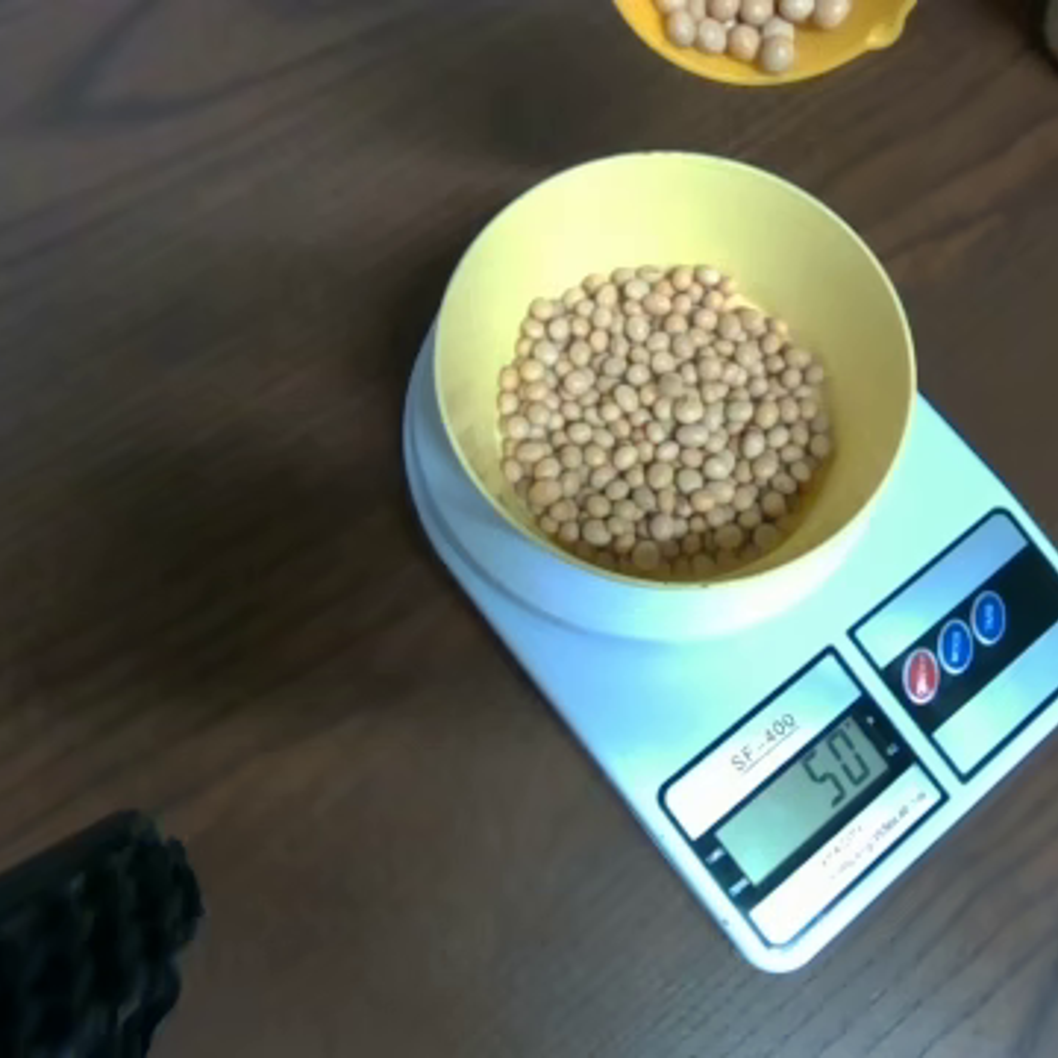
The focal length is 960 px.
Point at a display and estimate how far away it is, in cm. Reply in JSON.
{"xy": [841, 765], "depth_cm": 27.1}
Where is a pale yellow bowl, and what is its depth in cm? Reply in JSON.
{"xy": [630, 210], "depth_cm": 26.6}
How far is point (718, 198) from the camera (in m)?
0.263
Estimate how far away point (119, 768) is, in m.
0.271
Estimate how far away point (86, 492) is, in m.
0.296
